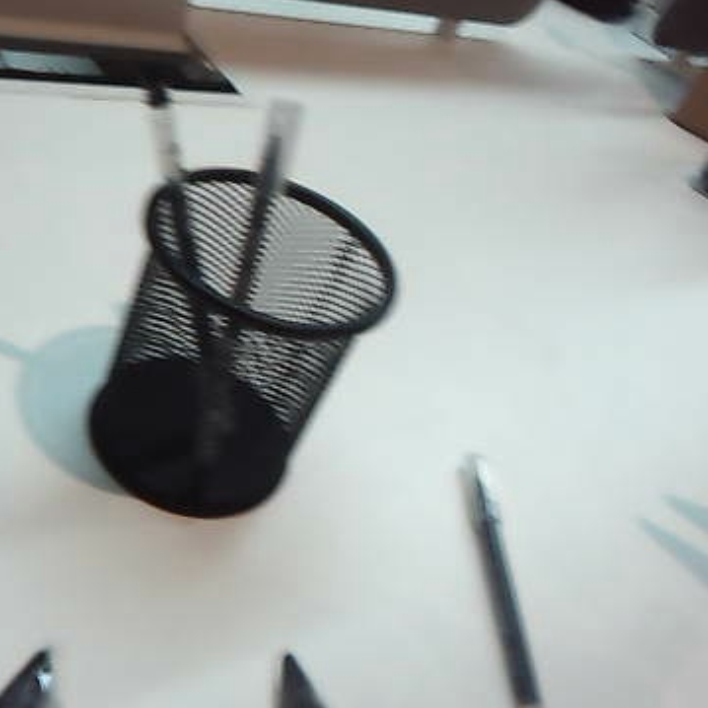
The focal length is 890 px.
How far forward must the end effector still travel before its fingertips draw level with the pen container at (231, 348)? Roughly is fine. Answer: Roughly 0.18 m ahead of the tips.
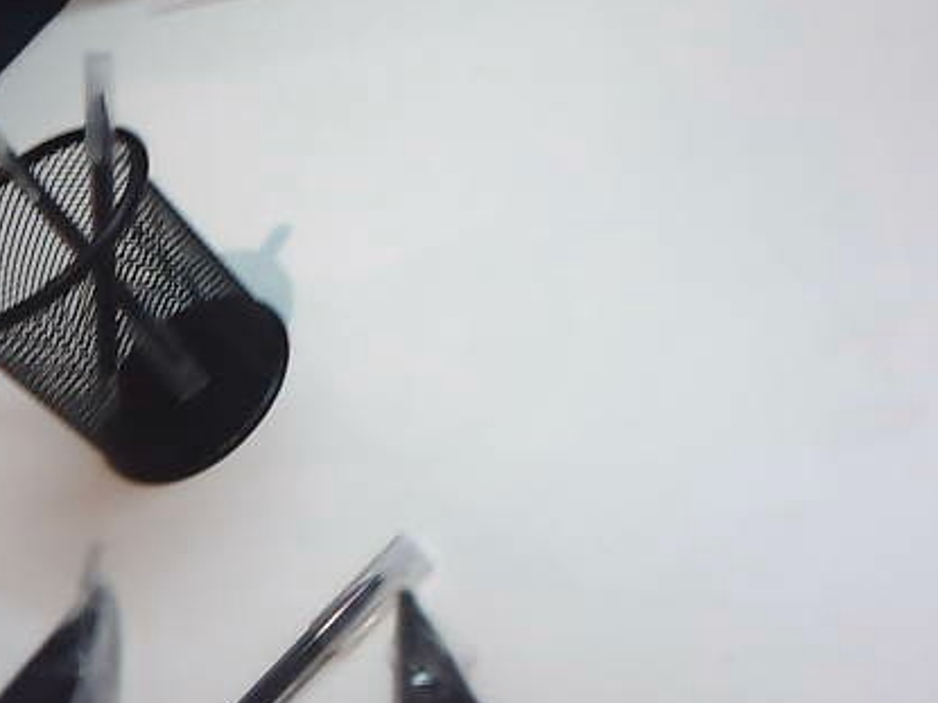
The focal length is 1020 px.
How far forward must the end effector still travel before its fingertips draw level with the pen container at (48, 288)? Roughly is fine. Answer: Roughly 0.18 m ahead of the tips.
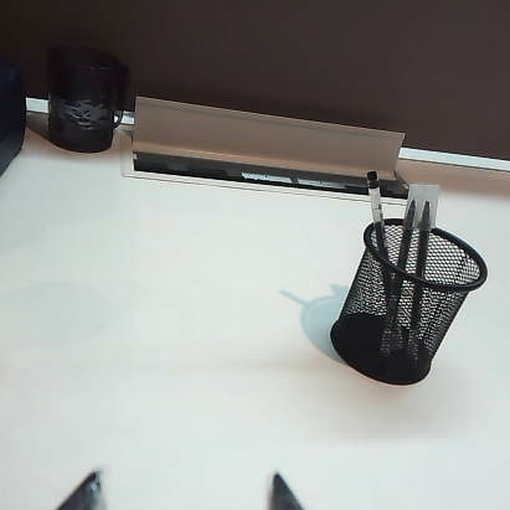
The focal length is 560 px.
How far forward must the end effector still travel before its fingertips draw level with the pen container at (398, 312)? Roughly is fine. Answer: Roughly 0.27 m ahead of the tips.
